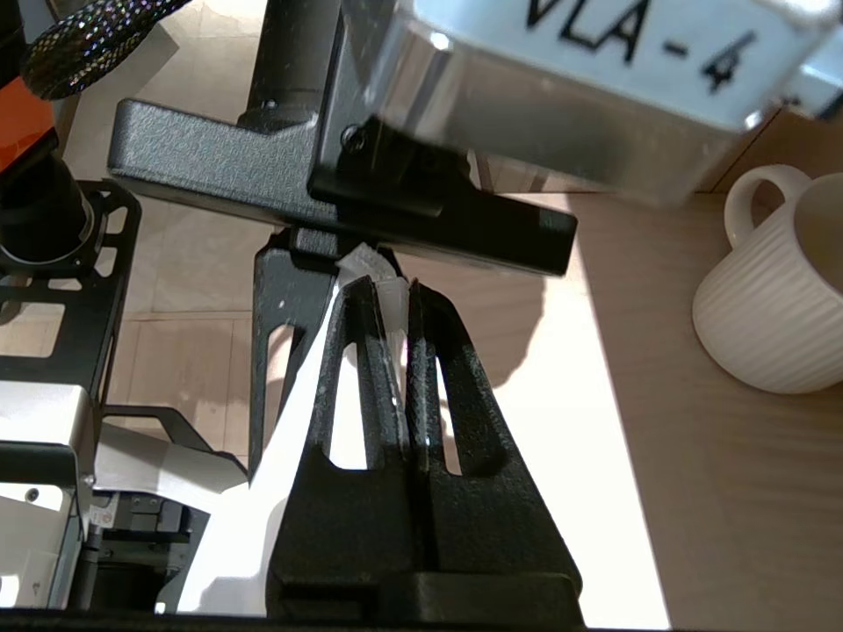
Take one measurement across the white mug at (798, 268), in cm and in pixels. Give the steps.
Actual size ≈ 12.9 cm
Endpoints: (798, 170), (798, 392)
Size in pixels = 392 − 170 = 222 px
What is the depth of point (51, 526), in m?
0.443
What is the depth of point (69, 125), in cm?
174.2
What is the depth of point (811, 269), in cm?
27.9
